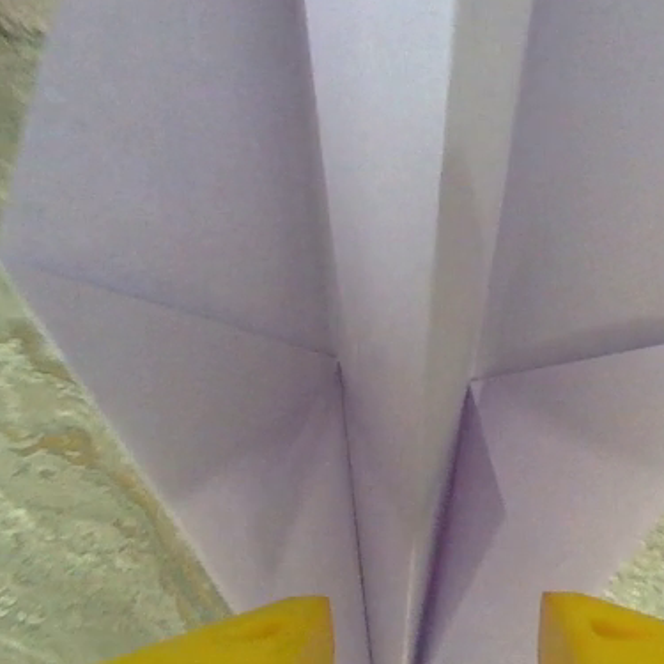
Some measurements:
how much the gripper must go left-right, up-down and front-back for touching the pale-lavender paper plane at [404, 241]?
Options: 0.00 m to the left, then 0.04 m down, then 0.03 m forward | 0.00 m to the left, then 0.04 m up, then 0.03 m forward
=> 0.00 m to the left, then 0.04 m up, then 0.03 m forward
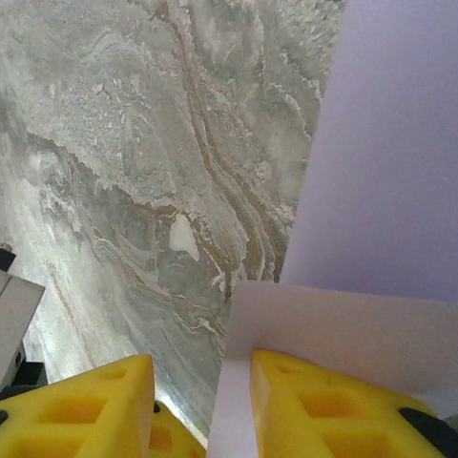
how much the gripper must go left-right, up-down and front-back for touching the paper at [433, 352]?
Options: 0.04 m to the right, then 0.02 m up, then 0.02 m back | 0.04 m to the left, then 0.02 m down, then 0.02 m back | 0.04 m to the right, then 0.02 m down, then 0.02 m back | 0.04 m to the left, then 0.02 m up, then 0.02 m back
=> 0.04 m to the right, then 0.02 m up, then 0.02 m back
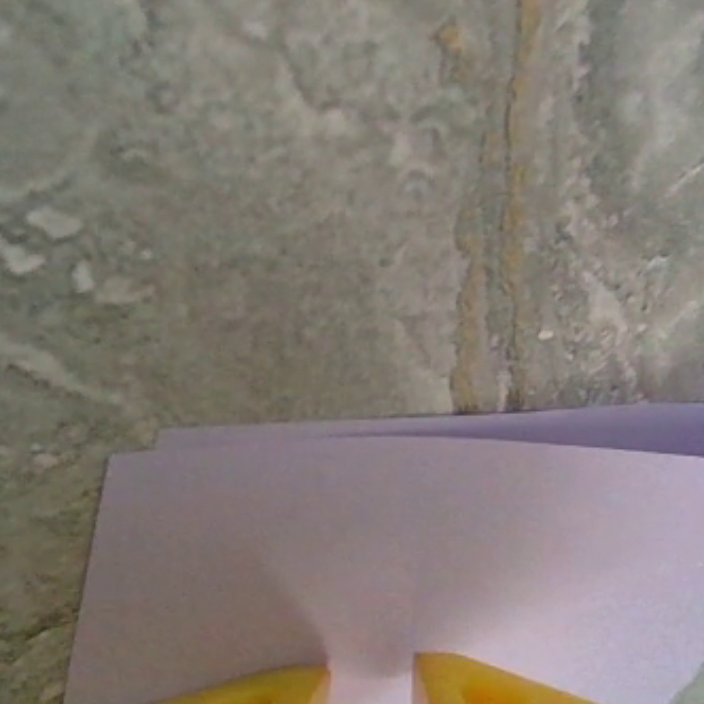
how much the gripper must go left-right, up-down and front-back for touching the paper at [582, 550]?
Options: 0.03 m to the right, then 0.01 m up, then 0.02 m forward | 0.03 m to the left, then 0.01 m up, then 0.02 m forward
=> 0.03 m to the right, then 0.01 m up, then 0.02 m forward
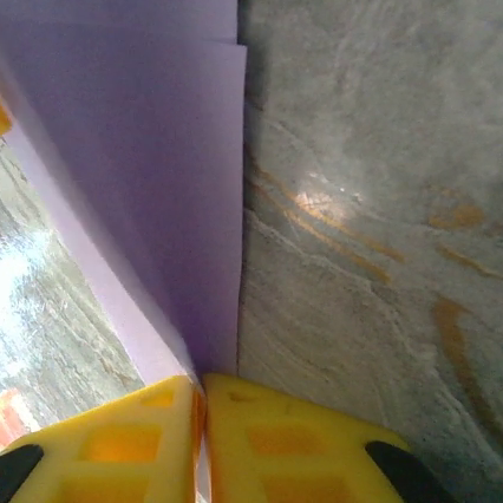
how much the gripper must go left-right, up-down and front-back for touching the paper at [123, 102]?
Options: 0.01 m to the left, then 0.06 m up, then 0.00 m back | 0.01 m to the left, then 0.06 m down, then 0.00 m back
=> 0.01 m to the left, then 0.06 m up, then 0.00 m back
